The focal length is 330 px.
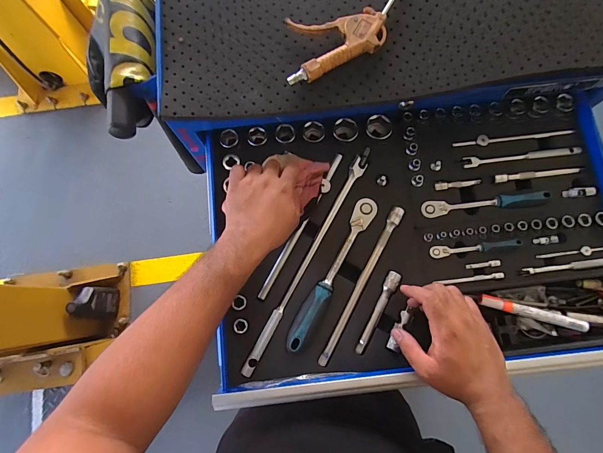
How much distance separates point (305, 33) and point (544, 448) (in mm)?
562

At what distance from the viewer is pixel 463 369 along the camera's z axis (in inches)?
14.47

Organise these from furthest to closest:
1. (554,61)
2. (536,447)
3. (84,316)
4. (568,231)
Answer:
1. (84,316)
2. (568,231)
3. (554,61)
4. (536,447)

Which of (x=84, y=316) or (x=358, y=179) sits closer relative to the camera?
(x=358, y=179)

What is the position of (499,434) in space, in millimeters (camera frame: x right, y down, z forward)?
(203, 213, 335)

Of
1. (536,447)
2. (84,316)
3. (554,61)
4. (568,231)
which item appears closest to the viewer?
(536,447)

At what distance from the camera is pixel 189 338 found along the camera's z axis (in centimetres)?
32.6

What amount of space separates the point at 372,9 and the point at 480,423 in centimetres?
53.6

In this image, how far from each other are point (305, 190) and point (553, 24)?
39.7 cm

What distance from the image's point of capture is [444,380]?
0.370 meters

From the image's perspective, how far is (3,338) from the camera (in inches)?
39.51

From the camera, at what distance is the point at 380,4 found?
47.5 cm

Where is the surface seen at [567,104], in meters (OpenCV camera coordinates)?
(0.418, -0.191, 0.513)

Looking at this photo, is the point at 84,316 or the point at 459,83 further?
the point at 84,316

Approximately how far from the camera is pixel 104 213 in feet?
5.280

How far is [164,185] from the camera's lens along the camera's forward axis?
63.70 inches

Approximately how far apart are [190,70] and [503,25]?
0.433m

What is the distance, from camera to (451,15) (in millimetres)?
461

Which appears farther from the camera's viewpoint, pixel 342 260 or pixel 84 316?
pixel 84 316

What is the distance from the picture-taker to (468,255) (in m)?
0.473

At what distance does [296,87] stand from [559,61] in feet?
1.121

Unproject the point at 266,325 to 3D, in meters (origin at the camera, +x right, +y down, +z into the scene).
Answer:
(-0.050, 0.139, 0.461)

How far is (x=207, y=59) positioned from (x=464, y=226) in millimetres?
440
